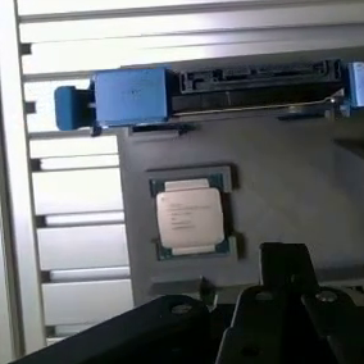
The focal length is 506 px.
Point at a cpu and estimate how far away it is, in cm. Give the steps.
Location: (188, 218)
Edges: (187, 180), (193, 252)
Size in pixels = √((193 - 187)² + (252 - 180)²) = 72 px
True size ≈ 4.6 cm
Distance = focal length · true size / size in pixels = 506 · 4.6 / 72 = 32.3 cm
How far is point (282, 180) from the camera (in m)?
0.332
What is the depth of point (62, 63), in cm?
33.5
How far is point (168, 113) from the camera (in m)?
0.180
